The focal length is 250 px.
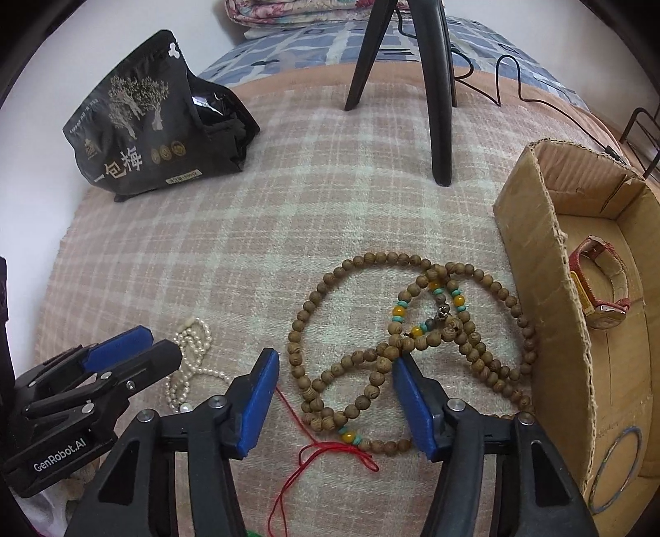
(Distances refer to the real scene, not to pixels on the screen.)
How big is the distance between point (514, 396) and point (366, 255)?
115 millimetres

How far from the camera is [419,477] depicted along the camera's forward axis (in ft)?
0.316

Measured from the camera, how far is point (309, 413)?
0.116 m

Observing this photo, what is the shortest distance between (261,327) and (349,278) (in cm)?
5.8

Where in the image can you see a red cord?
(334, 447)

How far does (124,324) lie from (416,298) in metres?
0.228

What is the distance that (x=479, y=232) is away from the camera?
5.47 inches

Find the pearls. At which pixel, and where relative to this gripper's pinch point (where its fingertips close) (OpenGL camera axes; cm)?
[189, 355], offset (-9.4, -0.8, -1.4)

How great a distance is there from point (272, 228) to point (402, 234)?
0.085 m

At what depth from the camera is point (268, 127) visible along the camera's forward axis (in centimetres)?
21.7

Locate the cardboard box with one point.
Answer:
(552, 314)

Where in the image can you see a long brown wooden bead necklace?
(408, 330)

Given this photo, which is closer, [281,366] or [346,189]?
[281,366]

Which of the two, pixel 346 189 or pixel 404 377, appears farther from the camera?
pixel 346 189

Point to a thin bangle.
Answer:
[615, 467]

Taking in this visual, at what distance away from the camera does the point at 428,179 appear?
16.2 cm

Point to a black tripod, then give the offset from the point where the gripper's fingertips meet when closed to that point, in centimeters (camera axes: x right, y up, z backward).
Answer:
[437, 82], offset (6.8, 16.9, 1.5)

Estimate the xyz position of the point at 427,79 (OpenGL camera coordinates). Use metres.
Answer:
(0.063, 0.136, -0.116)

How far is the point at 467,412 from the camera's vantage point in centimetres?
6.7

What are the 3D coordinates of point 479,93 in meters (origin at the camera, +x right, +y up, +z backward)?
(0.175, 0.230, -0.197)

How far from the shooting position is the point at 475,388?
108 mm

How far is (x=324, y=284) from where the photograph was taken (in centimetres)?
14.1
